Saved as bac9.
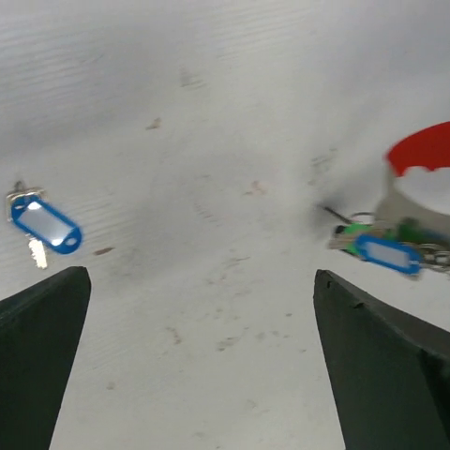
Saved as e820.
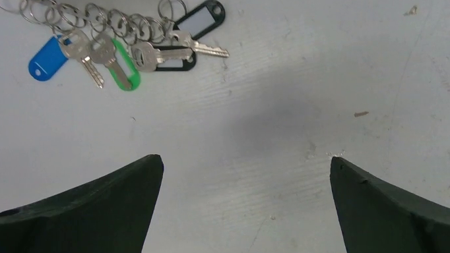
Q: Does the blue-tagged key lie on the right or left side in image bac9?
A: right
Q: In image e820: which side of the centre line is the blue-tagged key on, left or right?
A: left
